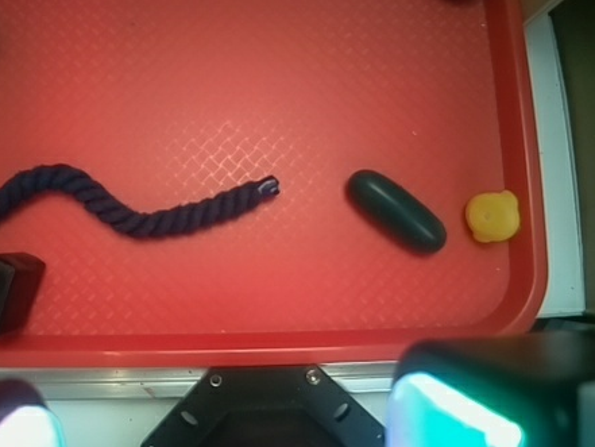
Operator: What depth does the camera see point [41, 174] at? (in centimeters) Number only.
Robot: 25.4
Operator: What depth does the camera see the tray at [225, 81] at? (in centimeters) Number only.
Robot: 30.2
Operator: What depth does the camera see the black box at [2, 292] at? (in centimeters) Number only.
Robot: 22.2
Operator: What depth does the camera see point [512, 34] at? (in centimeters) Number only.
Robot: 33.0
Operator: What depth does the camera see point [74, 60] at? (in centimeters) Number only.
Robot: 28.7
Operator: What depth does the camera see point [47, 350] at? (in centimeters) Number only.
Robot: 24.5
